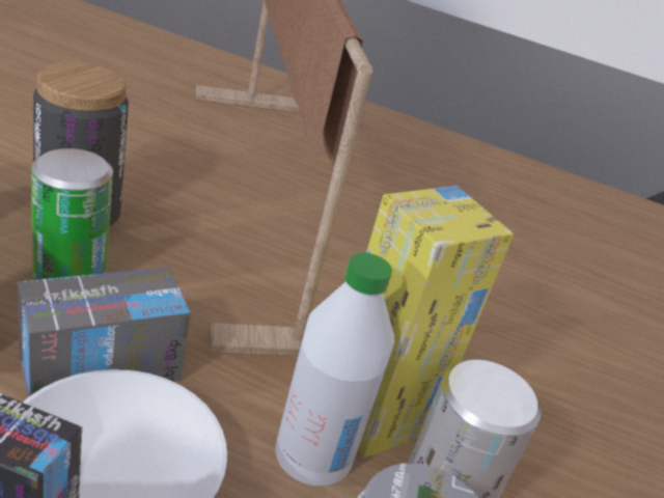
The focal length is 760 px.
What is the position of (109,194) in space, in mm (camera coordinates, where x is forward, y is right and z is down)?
(666, -195, -48)

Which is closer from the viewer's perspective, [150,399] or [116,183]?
[150,399]

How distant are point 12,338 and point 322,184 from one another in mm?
451

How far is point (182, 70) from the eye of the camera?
1.178 metres

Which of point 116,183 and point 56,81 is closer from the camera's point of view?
point 56,81

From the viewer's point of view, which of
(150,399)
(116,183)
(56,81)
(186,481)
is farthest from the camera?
(116,183)

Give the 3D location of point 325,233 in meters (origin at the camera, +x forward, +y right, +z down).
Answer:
(0.633, -0.006, -0.013)

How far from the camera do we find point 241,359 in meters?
0.679

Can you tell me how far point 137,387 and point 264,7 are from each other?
636 mm

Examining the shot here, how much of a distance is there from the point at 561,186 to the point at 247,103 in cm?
48.0

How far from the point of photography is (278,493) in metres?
0.570

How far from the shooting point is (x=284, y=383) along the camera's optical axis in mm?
666

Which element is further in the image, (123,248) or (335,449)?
(123,248)

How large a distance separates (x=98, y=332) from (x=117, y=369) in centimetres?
4.6

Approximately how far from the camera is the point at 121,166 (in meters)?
0.769

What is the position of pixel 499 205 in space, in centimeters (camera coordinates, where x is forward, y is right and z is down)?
(103.2, 22.8, -5.8)

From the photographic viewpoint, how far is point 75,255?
0.669 metres

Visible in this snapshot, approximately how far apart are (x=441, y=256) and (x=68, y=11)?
100.7 cm

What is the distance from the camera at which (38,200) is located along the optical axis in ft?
2.112

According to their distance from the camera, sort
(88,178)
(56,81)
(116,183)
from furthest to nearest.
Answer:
(116,183) > (56,81) > (88,178)

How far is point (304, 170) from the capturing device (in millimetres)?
995

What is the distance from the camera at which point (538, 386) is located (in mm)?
737

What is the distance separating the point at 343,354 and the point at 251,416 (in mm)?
153
